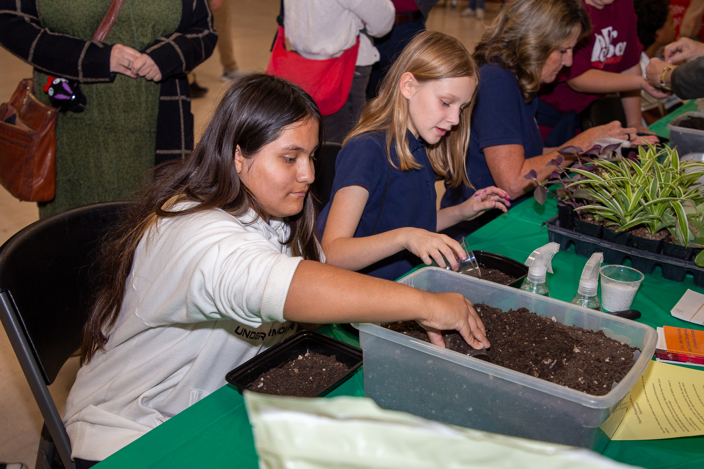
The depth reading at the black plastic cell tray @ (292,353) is 130 cm.
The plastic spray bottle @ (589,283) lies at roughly 144 cm from the camera.
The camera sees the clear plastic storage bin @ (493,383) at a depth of 107 cm.
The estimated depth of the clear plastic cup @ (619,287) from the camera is 146 cm.
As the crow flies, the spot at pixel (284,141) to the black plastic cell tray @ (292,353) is 40 cm.
